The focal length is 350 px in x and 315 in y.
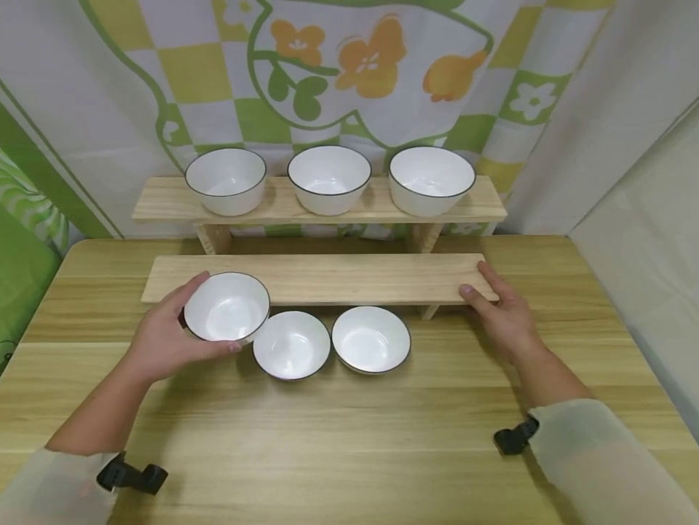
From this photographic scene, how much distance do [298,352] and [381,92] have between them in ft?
1.39

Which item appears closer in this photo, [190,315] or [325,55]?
[325,55]

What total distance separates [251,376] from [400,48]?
20.71 inches

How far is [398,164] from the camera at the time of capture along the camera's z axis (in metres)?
0.53

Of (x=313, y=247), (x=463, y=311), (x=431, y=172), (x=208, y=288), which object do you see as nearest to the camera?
(x=208, y=288)

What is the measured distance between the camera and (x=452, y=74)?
16.65 inches

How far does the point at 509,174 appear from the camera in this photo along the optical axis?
59.9cm

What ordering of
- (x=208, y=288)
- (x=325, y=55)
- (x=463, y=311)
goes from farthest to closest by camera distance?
(x=463, y=311) > (x=208, y=288) > (x=325, y=55)

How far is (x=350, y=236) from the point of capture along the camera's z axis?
2.345 ft

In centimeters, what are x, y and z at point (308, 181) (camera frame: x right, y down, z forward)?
(-6.1, -13.0, 51.0)

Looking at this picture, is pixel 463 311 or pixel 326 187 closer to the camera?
pixel 326 187

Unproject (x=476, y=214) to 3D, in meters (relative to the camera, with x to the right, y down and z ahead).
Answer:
(0.184, -0.077, 0.534)

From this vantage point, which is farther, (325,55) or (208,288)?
(208,288)

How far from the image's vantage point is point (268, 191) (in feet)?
1.76

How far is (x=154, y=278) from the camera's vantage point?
544 mm

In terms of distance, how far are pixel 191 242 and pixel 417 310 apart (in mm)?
467

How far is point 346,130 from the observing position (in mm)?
507

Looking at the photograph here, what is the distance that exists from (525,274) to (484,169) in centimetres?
27.8

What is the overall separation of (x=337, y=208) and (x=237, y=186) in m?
0.15

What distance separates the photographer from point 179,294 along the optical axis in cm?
42.3

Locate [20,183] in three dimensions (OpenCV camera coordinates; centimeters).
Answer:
(-56.6, -15.1, 55.0)

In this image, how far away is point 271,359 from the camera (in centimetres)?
52.8

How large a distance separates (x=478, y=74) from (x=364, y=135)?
0.16m
